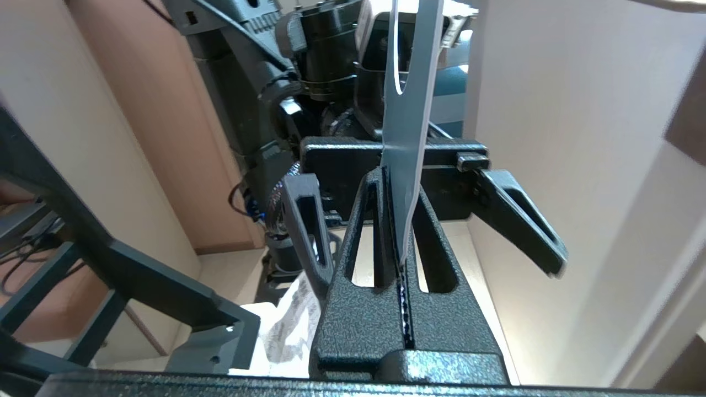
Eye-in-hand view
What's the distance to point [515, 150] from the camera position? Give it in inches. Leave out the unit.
34.2

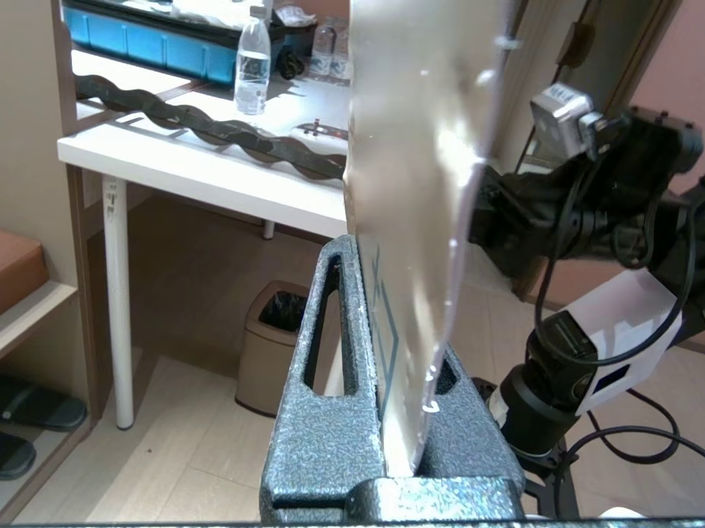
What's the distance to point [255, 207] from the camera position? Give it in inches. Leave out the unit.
27.2

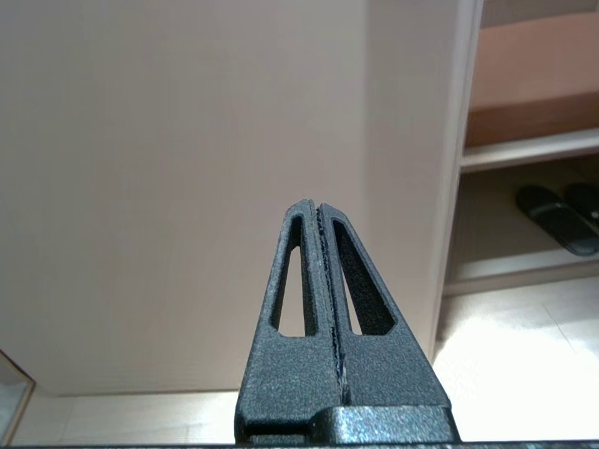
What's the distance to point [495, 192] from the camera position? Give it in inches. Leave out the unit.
47.1

